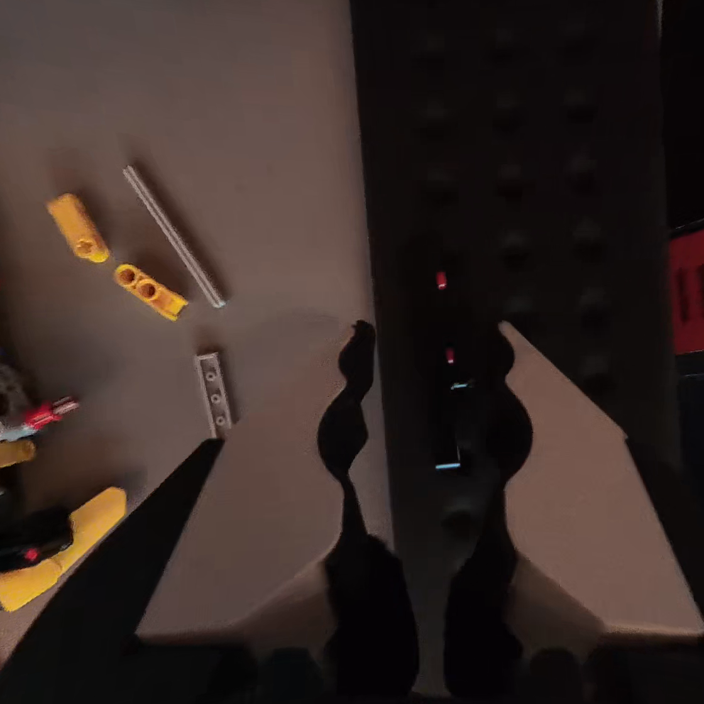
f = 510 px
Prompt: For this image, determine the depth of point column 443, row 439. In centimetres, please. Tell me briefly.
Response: Point column 443, row 439 is at a depth of 16.1 centimetres.

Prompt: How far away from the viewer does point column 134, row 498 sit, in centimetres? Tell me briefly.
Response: The z-distance from the camera to point column 134, row 498 is 19.2 centimetres.

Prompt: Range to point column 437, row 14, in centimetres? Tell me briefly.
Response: Looking through the camera, point column 437, row 14 is about 16.4 centimetres away.

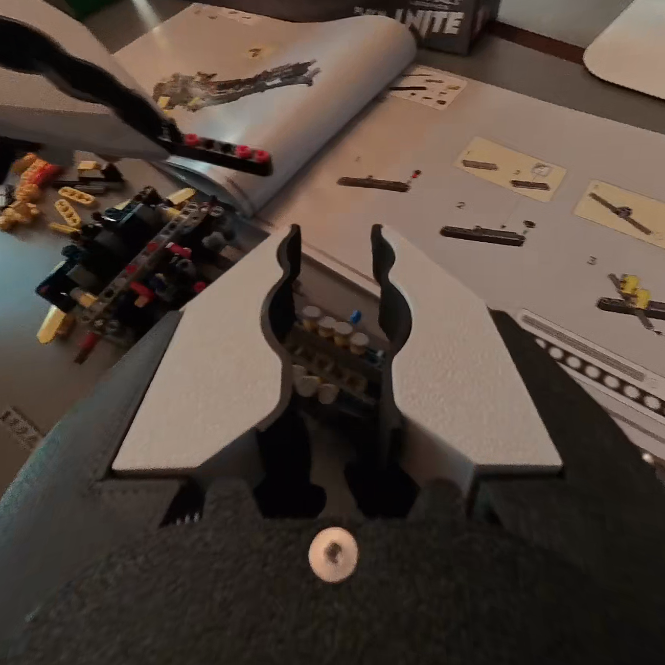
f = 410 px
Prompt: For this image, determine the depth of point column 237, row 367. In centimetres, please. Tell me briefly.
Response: Point column 237, row 367 is at a depth of 8.2 centimetres.

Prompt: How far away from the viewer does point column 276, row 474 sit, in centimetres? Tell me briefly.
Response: The z-distance from the camera to point column 276, row 474 is 19.2 centimetres.

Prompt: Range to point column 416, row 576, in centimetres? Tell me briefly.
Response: Looking through the camera, point column 416, row 576 is about 5.2 centimetres away.

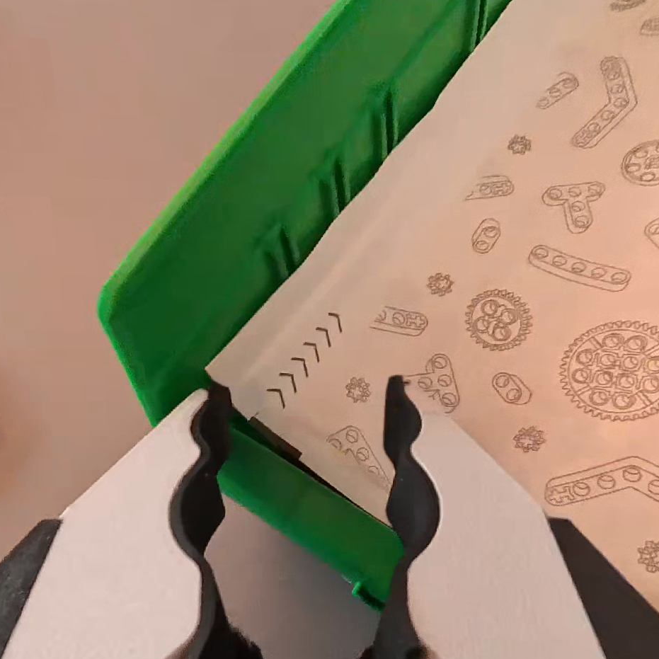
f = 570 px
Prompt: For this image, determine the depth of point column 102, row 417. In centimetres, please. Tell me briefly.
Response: Point column 102, row 417 is at a depth of 21.2 centimetres.

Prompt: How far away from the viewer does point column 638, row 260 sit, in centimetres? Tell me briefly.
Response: The z-distance from the camera to point column 638, row 260 is 18.3 centimetres.

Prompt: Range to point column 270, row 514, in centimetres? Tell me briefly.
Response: Looking through the camera, point column 270, row 514 is about 14.1 centimetres away.

